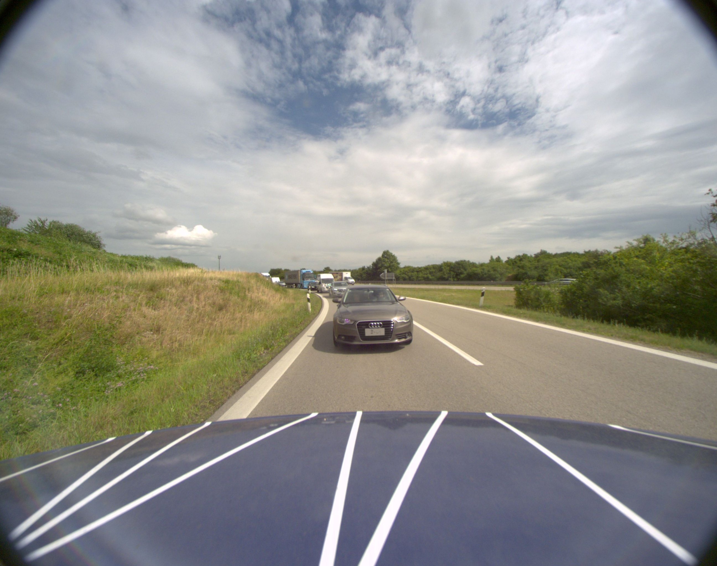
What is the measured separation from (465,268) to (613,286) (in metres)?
65.1

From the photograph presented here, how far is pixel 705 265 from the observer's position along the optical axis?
342 inches

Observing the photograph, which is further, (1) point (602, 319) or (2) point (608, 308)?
(1) point (602, 319)

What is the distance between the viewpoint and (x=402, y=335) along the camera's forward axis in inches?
222

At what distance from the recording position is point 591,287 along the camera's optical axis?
11105mm

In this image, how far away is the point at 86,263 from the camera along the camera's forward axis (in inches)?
560

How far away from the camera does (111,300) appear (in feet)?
26.4

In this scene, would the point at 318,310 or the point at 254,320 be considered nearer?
the point at 254,320

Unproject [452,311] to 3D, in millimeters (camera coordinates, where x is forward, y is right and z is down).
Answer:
(12503, 4613, 1296)

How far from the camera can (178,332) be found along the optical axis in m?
8.21

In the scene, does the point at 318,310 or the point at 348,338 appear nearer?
the point at 348,338

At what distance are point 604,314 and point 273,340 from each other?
14.9 m

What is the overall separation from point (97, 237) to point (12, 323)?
7761 cm

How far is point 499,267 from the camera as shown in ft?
209

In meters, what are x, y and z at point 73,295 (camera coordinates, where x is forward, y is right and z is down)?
(6.98, -7.92, 0.25)

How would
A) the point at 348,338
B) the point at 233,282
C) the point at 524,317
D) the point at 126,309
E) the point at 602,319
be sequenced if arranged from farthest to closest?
the point at 233,282, the point at 602,319, the point at 524,317, the point at 126,309, the point at 348,338

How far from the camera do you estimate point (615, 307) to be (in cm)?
1008

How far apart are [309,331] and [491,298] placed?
24.2 metres

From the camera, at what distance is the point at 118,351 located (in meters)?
6.07

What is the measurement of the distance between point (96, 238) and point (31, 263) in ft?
218

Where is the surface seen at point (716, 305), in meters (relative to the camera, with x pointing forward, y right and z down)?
(8.82, 12.51, 0.69)

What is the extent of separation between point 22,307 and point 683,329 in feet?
64.2

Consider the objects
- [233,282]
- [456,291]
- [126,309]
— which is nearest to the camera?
[126,309]
